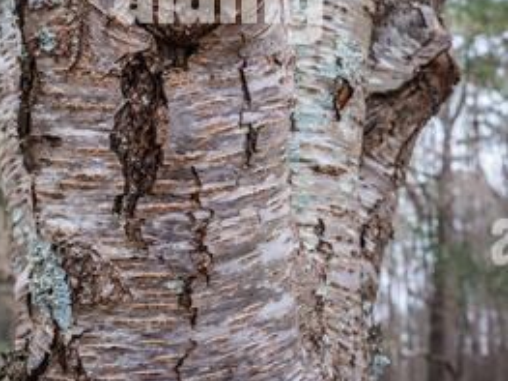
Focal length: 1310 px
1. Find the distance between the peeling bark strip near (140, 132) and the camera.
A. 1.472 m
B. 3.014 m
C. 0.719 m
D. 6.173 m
A
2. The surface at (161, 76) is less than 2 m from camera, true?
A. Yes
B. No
A
